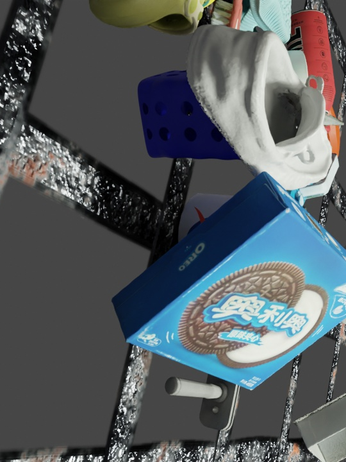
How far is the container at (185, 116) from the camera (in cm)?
58.6
